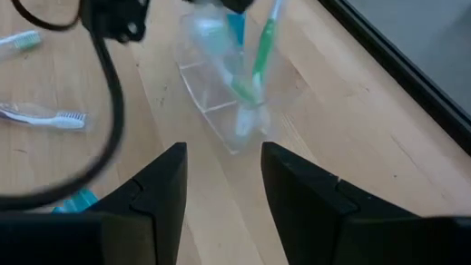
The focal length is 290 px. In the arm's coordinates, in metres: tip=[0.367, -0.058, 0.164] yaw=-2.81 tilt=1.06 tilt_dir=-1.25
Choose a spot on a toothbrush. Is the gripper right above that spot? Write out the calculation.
Toothbrush: at (19, 43)
Going straight down, the gripper lands at: (203, 257)
Offset right in the image ≈ -0.219 m
Offset up in the image ≈ 0.224 m
Image right, in the arm's axes = (cos(yaw), sin(yaw)) = (cos(-2.81), sin(-2.81)) = (-0.946, -0.326)
Image up, in the arm's axes = (-sin(yaw), cos(yaw)) = (0.326, -0.946)
Move = offset right × image right + offset up × image up = -0.219 × (-0.946, -0.326) + 0.224 × (0.326, -0.946) = (0.280, -0.141) m
Goal = tip + move = (0.367, -0.058) + (0.280, -0.141) = (0.647, -0.199) m
Length of the move = √(0.280² + (-0.141)²) = 0.313 m
Lined up (within 0.02 m)? 0.313 ≥ 0.02, so no
